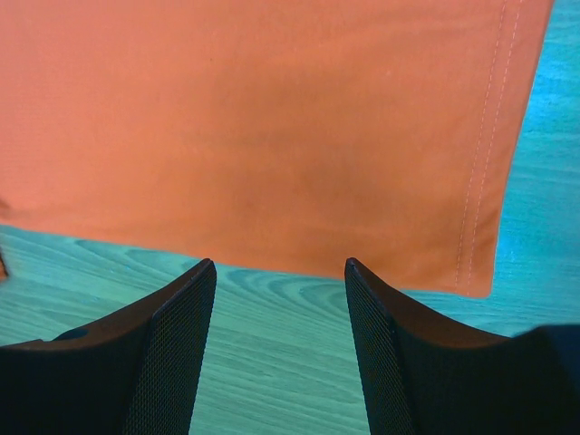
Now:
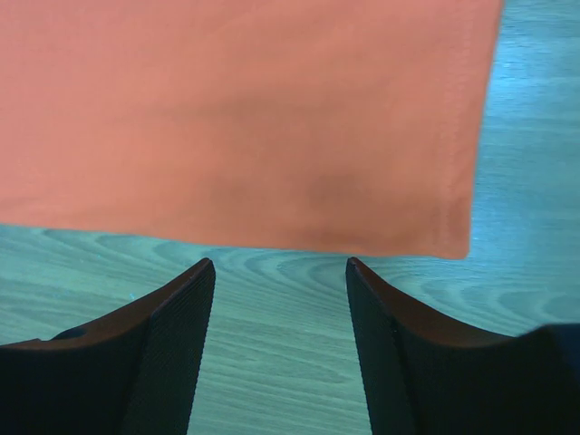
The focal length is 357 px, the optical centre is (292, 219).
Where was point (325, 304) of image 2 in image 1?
[344, 329]
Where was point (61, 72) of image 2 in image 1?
[104, 96]
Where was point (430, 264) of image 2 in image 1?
[448, 299]
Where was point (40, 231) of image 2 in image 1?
[72, 240]
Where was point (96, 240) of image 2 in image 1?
[126, 253]
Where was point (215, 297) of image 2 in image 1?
[237, 315]
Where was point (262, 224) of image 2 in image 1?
[288, 250]
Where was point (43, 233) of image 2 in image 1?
[75, 242]
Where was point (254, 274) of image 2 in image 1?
[277, 295]
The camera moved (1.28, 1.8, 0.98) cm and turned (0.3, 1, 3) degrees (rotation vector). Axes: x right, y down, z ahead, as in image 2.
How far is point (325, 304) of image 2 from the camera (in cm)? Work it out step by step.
Same point in image 1: (344, 329)
Lens distortion: small
Without the rotation = (344, 329) rotated by (-0.3, -1, -3) degrees = (343, 328)
Shift in y = 328 − 304 = 24 px
Pixels from centre = 328 − 219 = 109 px
Depth = (focal length × move down − pixels from centre × move ahead) ÷ shift = (357 × 1.8 − 109 × 0.98) ÷ 24 = (642.6 − 106.82) ÷ 24 = 535.78 ÷ 24 = 22.3 cm
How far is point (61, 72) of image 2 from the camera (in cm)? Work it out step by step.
Same point in image 1: (104, 96)
Lens distortion: small
Without the rotation = (104, 96) rotated by (-0.3, -1, -3) degrees = (90, 107)
Shift in y = 107 − 72 = 35 px
Pixels from centre = 107 − 219 = -112 px
Depth = (focal length × move down − pixels from centre × move ahead) ÷ shift = (357 × 1.8 − (-112) × 0.98) ÷ 35 = (642.6 − (-109.76)) ÷ 35 = 752.36 ÷ 35 = 21.5 cm
